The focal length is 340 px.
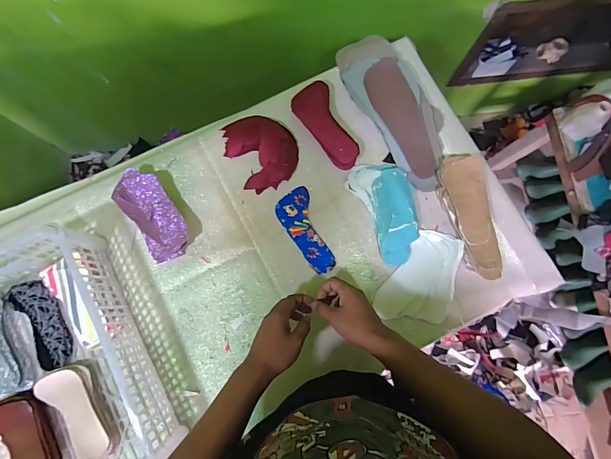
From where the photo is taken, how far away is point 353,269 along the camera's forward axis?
2.248ft

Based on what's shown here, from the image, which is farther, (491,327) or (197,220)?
(491,327)

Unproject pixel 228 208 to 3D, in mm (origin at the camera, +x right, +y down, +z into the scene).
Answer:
(-159, -43, 705)

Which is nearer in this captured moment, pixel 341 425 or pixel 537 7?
pixel 341 425

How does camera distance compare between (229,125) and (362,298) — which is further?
(229,125)

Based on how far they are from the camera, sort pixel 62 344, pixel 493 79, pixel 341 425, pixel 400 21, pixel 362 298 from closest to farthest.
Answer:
pixel 341 425 < pixel 362 298 < pixel 62 344 < pixel 400 21 < pixel 493 79

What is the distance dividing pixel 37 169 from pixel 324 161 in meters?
1.161

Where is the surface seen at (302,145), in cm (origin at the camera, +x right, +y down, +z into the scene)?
(-0.6, -17.7, 71.7)

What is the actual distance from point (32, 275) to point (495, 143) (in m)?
1.601

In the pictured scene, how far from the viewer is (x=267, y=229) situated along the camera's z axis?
0.696 m

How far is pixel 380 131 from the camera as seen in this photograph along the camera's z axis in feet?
2.345

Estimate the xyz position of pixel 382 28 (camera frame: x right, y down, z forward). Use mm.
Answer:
(219, -570, 973)

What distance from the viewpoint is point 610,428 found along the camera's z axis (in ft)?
3.389

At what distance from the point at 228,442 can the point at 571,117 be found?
978 millimetres

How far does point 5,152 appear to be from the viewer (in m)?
1.116

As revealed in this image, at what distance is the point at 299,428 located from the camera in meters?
0.373

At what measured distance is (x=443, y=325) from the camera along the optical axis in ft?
2.152

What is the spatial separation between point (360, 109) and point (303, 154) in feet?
0.510

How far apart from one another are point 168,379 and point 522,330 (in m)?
1.272

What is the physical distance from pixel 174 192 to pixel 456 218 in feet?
1.852

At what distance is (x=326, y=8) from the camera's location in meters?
0.917

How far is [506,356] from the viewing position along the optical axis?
127.6 cm

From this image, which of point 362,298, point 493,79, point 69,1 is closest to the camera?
point 362,298
